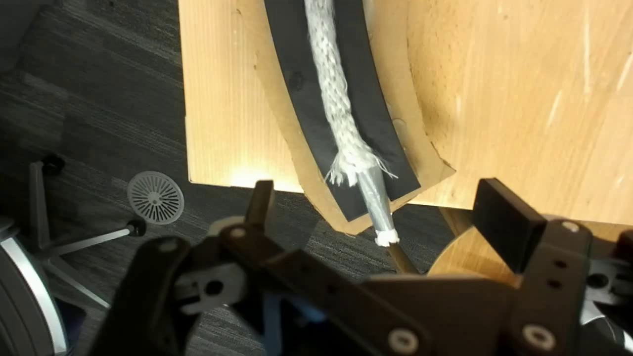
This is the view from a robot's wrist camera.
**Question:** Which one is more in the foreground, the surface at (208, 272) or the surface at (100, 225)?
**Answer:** surface at (208, 272)

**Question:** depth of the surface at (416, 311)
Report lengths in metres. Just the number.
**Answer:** 0.07

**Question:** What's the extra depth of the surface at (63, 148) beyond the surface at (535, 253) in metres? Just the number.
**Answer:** 1.27

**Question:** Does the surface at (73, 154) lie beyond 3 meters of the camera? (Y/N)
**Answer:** N

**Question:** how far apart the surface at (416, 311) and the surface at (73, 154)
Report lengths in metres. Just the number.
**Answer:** 1.60

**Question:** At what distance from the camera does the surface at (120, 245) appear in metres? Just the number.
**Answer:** 1.45

